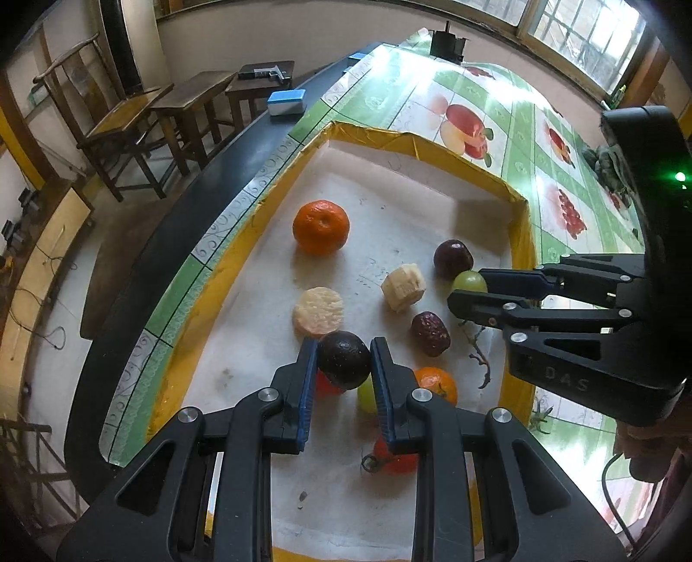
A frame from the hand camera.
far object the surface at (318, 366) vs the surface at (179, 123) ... The surface at (179, 123).
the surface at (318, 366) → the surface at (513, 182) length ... 12.1 in.
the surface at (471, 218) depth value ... 8.6 in.
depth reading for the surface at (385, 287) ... 6.6 in.
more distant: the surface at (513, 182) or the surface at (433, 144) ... The surface at (513, 182).
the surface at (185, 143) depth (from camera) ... 46.5 in.
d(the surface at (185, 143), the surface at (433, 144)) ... 61.1 in.
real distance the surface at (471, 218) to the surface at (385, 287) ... 4.7 in.
